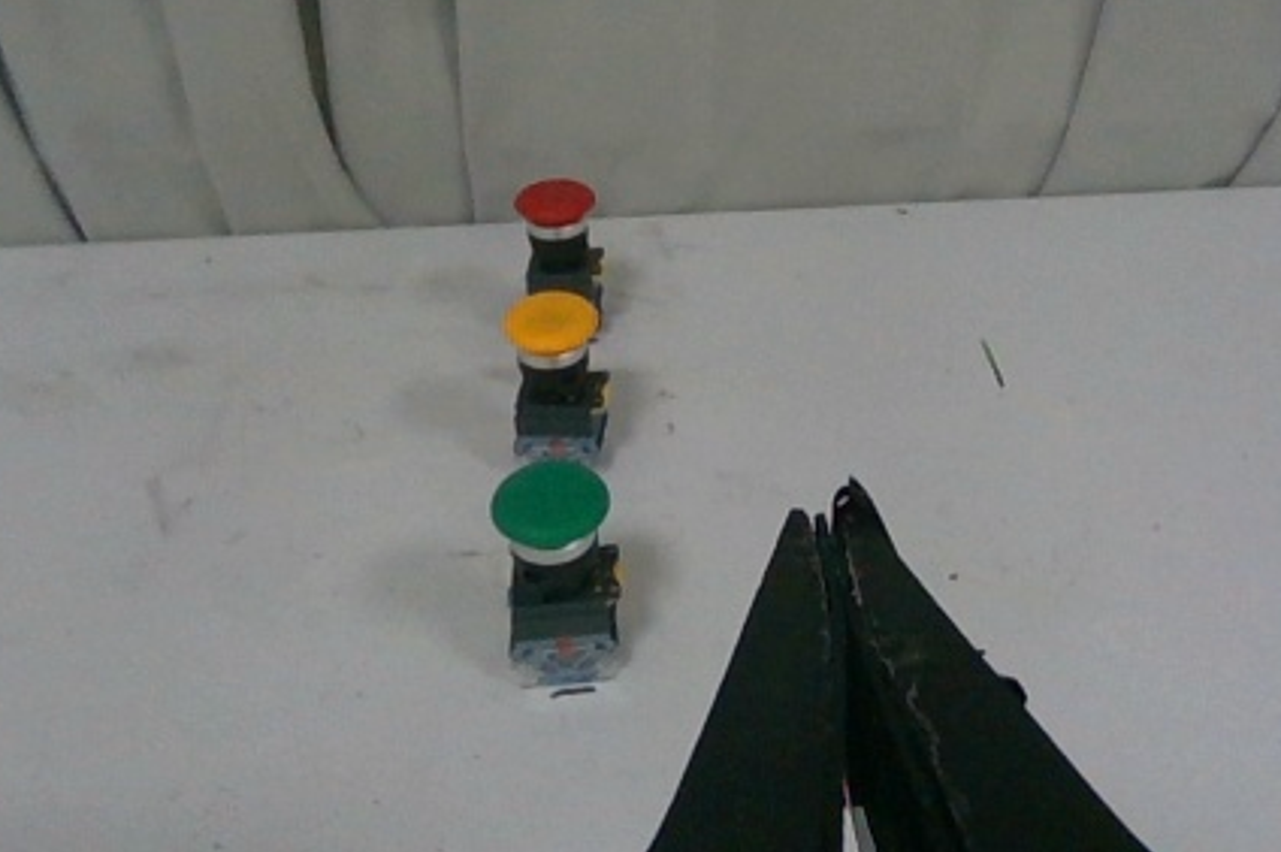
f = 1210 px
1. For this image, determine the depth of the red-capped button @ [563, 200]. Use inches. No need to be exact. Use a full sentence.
From the viewpoint of this photo, the red-capped button @ [563, 200] is 22in away.
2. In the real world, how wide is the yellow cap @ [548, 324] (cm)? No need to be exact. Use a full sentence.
The estimated width of the yellow cap @ [548, 324] is 4cm.
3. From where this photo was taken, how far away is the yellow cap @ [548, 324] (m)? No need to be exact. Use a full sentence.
Seen from the camera, the yellow cap @ [548, 324] lies at a depth of 0.48m.
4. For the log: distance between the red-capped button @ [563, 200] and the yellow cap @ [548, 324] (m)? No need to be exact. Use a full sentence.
The 3D distance between the red-capped button @ [563, 200] and the yellow cap @ [548, 324] comes to 0.10m.
